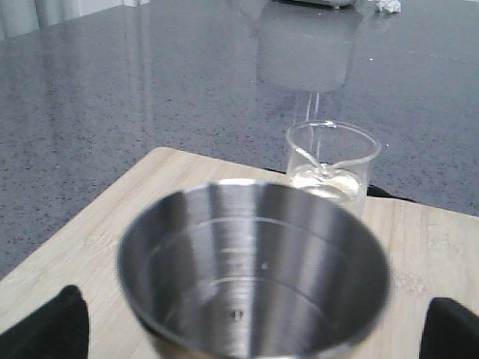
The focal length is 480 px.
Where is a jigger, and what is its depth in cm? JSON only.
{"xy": [255, 283], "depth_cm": 12.3}
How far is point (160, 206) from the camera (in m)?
0.11
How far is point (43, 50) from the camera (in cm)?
58.2
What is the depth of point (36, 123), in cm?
41.4
